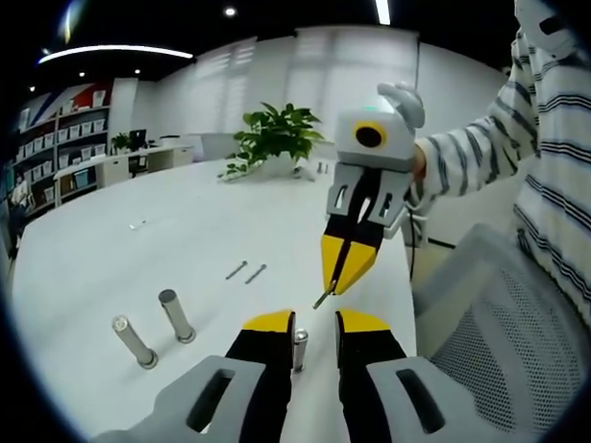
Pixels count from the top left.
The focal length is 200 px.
The distance from the camera to the surface at [190, 140] exceeds that to the surface at [257, 191] by 266 cm.
The distance of the surface at [257, 191] from the surface at [293, 221] is about 27 cm.
The camera's distance to the surface at [195, 156] comes out to 328 cm.
The estimated depth of the surface at [247, 226] from the camera is 45 cm.
